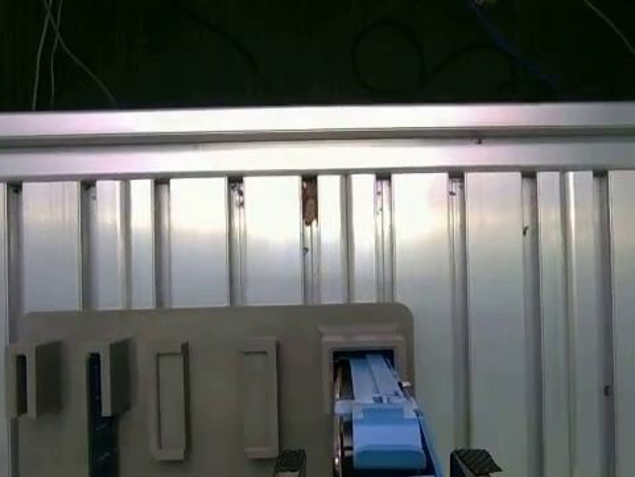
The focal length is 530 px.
Work out which of point [223, 309] and point [143, 21] is closer to the camera. point [223, 309]
What depth does the camera see point [417, 389] at? 27.6 cm
Work out how far point [143, 21] is from the ribbed aluminium table @ [586, 344]. 114.1 cm
How far off is the ribbed aluminium table @ [586, 344] from whoever took this picture? 27.4 cm
What's the depth to point [392, 272]? 28.3 cm
